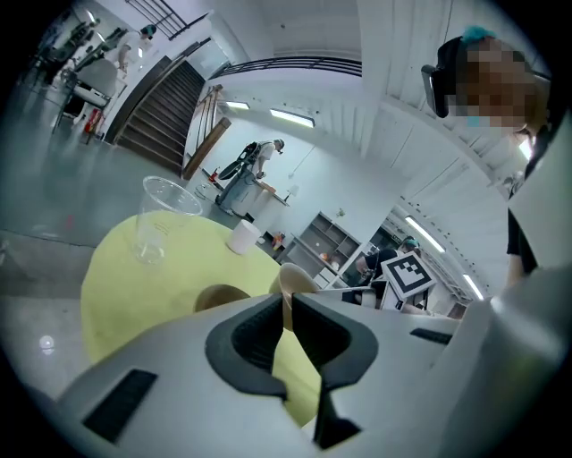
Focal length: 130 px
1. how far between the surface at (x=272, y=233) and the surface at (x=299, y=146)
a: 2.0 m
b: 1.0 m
a
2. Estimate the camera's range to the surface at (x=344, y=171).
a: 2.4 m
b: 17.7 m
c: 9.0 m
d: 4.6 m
a
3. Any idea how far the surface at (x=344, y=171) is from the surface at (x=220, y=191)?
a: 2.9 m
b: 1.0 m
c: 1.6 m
a
